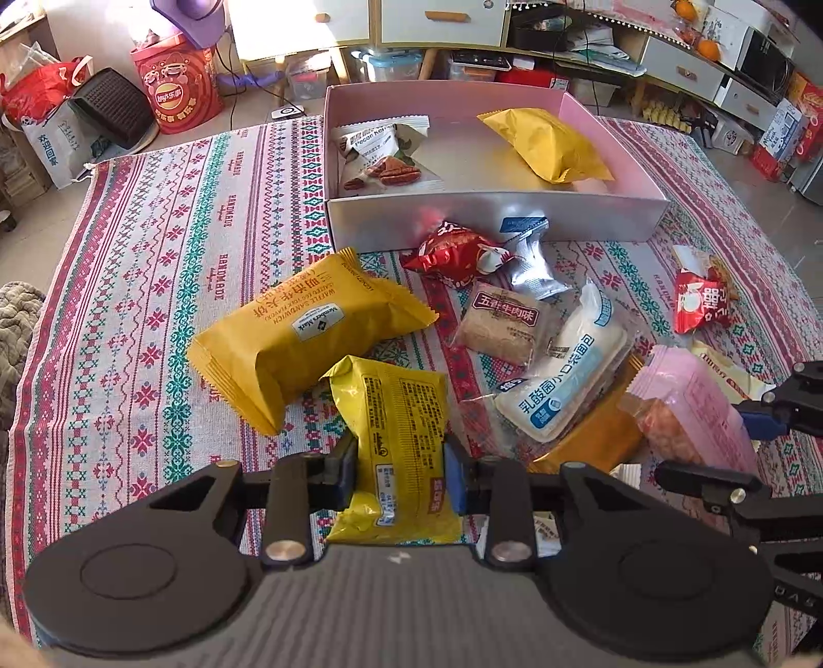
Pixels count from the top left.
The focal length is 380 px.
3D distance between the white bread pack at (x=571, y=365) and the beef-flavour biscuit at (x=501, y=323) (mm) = 43
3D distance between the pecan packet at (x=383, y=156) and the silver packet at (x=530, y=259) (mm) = 120
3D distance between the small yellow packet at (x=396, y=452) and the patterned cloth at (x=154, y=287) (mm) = 214
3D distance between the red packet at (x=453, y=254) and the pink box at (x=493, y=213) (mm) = 43
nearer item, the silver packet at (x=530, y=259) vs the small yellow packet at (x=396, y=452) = small yellow packet
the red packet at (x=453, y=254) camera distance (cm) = 21
